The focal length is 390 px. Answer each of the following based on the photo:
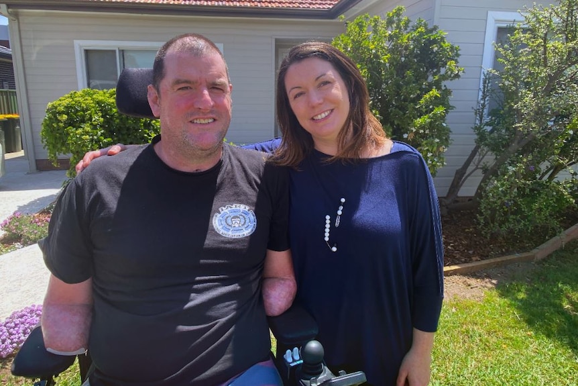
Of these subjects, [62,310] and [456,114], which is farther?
[456,114]

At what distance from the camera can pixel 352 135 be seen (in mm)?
1789

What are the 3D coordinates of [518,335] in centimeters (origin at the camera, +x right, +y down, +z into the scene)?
(171, 106, 295)

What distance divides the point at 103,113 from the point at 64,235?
11.6 feet

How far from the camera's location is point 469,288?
3713 millimetres

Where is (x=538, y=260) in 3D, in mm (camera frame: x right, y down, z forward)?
(2721, 738, 4301)

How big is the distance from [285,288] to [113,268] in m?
0.76

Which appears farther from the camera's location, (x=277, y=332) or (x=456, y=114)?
(x=456, y=114)

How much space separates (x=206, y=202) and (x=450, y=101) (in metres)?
4.99

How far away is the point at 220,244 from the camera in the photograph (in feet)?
5.65

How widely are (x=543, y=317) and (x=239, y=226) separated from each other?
2.80 metres

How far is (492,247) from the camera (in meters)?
4.50

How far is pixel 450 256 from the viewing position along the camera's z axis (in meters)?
4.32

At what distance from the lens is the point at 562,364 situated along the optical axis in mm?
2621

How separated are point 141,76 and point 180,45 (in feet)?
1.23

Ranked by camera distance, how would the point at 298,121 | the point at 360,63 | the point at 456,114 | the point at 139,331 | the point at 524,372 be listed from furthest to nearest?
the point at 456,114
the point at 360,63
the point at 524,372
the point at 298,121
the point at 139,331

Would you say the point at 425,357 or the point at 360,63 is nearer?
the point at 425,357

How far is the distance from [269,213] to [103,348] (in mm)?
887

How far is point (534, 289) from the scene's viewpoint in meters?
3.65

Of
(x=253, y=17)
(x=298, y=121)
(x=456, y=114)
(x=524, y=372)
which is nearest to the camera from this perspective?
(x=298, y=121)

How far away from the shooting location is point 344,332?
5.55ft

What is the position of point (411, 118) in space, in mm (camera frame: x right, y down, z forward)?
(1354, -823, 4367)

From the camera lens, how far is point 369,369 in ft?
5.65
